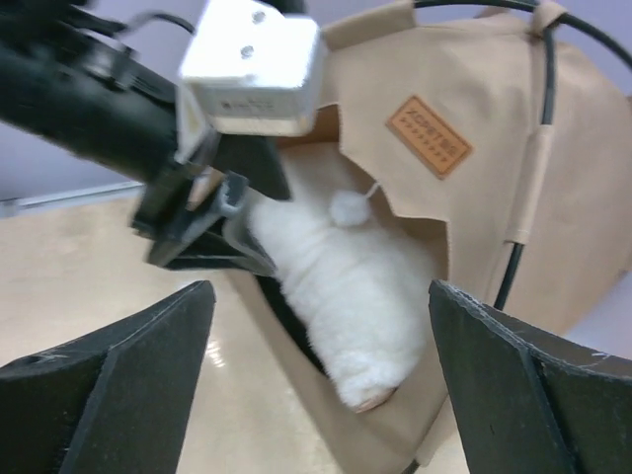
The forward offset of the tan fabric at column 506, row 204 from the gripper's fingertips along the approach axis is 3.8 in.
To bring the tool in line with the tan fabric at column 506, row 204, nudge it right.
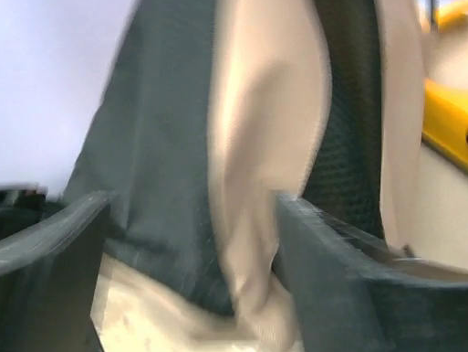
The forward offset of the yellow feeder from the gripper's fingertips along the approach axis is 8.1 in.
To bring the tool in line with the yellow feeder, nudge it right.
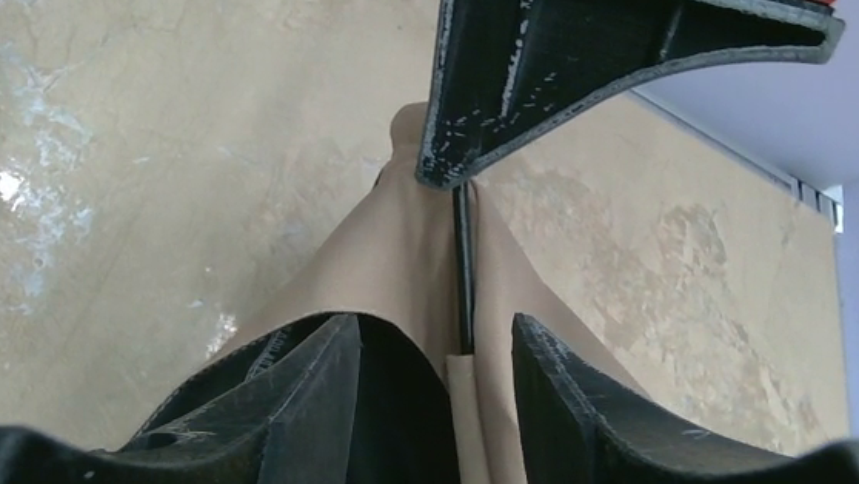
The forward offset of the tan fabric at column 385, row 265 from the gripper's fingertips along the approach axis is 2.1 in.
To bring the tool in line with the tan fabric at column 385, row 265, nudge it left.
